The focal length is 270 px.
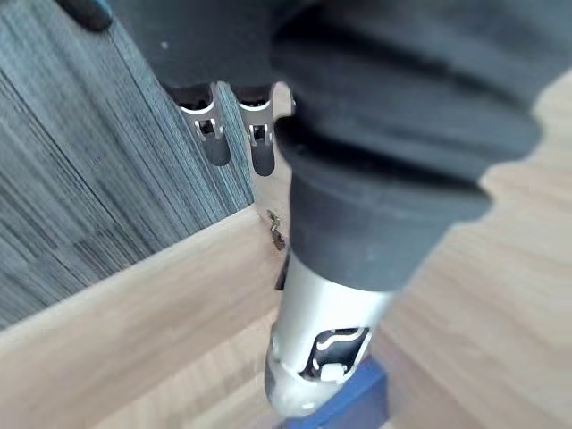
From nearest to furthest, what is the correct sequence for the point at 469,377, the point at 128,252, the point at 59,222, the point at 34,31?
the point at 469,377, the point at 34,31, the point at 59,222, the point at 128,252

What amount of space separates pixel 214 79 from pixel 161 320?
734 millimetres

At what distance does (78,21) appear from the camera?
447mm

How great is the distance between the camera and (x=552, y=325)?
182mm

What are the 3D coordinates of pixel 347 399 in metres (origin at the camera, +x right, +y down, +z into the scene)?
(0.082, 0.275, 0.420)

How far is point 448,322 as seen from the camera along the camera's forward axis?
26.1 centimetres

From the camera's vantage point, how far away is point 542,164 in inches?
6.37

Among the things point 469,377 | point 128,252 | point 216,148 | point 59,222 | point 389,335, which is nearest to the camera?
point 216,148

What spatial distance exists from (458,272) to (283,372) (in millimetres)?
191

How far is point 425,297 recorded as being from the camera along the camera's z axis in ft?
0.91

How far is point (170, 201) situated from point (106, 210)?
12.6cm

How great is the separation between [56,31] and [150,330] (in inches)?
24.49

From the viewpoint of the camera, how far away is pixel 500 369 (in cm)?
22.7

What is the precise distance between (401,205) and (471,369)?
11.02 inches

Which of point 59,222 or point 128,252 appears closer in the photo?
point 59,222

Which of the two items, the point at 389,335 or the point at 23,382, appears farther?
the point at 23,382

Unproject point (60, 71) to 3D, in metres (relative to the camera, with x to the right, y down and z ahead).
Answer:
(-0.400, -0.257, 0.460)

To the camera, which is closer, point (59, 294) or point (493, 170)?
point (493, 170)

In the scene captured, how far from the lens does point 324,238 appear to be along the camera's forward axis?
0.07 m

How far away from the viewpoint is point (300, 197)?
2.82 inches

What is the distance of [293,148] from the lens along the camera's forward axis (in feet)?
0.21

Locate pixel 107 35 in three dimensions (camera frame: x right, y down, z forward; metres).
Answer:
(-0.327, -0.328, 0.473)

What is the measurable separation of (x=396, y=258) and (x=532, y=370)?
0.744ft
